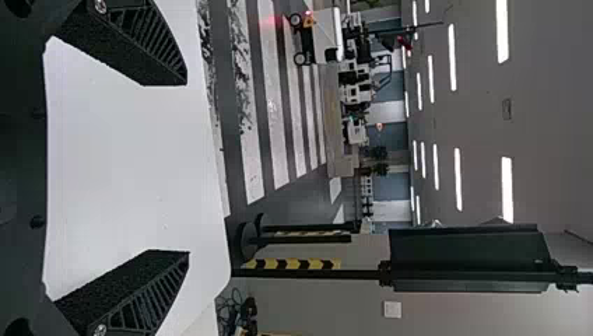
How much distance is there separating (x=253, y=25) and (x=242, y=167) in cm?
149.7

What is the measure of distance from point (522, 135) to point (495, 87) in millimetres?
953

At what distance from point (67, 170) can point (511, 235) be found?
1753mm

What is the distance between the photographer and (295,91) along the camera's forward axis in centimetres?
448.6

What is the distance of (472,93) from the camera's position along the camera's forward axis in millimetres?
4915

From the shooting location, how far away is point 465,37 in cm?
511.2

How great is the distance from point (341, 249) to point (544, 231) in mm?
2055

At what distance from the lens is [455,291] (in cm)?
161.3

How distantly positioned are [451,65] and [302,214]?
427.8cm

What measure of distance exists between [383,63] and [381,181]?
6082mm

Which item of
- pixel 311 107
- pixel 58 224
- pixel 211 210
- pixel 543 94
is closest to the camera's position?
pixel 58 224

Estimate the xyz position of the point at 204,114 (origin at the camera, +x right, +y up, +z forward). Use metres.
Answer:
(-0.229, 0.125, 0.720)

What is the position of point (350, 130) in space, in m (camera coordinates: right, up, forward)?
(1.489, 1.086, 9.239)

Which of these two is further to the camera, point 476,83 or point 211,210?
point 476,83

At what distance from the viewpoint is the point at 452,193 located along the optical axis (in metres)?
6.660

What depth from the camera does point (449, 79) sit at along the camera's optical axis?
6261mm

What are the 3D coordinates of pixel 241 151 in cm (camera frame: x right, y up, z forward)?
(-51.7, 12.7, 262.2)

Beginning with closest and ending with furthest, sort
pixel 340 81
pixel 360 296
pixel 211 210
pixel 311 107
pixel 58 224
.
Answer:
pixel 58 224 → pixel 211 210 → pixel 360 296 → pixel 311 107 → pixel 340 81

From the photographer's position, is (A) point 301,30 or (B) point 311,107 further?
(B) point 311,107

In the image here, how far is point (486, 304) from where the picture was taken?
83.43 inches

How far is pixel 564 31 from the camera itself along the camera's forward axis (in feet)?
8.265

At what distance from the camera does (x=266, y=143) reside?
3.208 m

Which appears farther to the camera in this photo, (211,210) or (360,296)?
(360,296)
